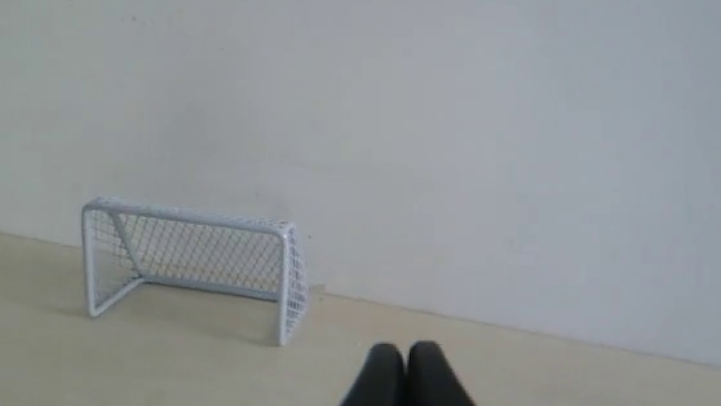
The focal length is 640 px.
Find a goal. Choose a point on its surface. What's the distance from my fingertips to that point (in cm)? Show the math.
Where the fingertips would meet: pixel (408, 387), depth ≈ 12.0 cm
Goal: pixel (136, 245), depth ≈ 68.8 cm
Ahead = object depth - fingertip depth = 68.8 - 12.0 = 56.8 cm
Right of the fingertips ≈ -29.5 cm
Down from the fingertips ≈ -0.4 cm
Total distance = √(ahead² + right² + down²) = √(56.8² + (-29.5)² + (-0.4)²) = 64.0 cm
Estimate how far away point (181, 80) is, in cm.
67.4
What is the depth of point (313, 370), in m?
0.590
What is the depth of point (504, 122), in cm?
61.6
